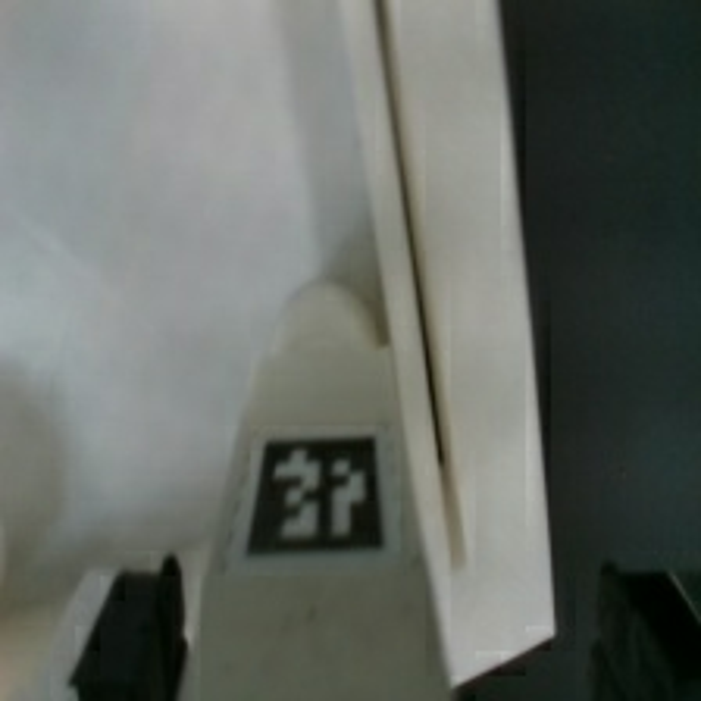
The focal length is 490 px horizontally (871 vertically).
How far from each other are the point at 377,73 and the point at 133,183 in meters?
0.067

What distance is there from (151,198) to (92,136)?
0.052 feet

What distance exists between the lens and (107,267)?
0.426ft

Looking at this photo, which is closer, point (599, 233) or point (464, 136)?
point (464, 136)

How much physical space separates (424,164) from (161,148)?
67 millimetres

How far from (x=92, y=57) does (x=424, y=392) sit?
9.1 cm

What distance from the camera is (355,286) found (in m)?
0.133

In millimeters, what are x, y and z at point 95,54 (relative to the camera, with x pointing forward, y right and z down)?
(120, -63, -39)

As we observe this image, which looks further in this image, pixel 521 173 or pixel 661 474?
pixel 661 474

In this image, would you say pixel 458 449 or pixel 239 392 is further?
pixel 239 392

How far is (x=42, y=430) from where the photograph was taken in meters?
0.138

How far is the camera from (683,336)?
0.470 ft

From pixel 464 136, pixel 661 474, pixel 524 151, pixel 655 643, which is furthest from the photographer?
pixel 661 474

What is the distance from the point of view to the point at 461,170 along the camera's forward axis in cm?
10.2

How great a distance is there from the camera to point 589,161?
0.432ft

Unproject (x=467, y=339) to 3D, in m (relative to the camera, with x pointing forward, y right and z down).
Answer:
(0.110, 0.025, -0.001)

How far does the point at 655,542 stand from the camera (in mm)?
157

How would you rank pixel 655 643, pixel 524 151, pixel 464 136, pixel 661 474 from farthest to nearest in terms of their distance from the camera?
pixel 661 474
pixel 524 151
pixel 464 136
pixel 655 643

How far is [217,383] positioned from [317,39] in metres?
0.059

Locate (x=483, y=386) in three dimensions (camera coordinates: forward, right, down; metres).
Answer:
(0.112, 0.029, 0.005)

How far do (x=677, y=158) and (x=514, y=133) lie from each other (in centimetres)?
4.5

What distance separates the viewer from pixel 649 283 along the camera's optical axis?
13.9cm

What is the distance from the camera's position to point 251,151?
0.412 ft
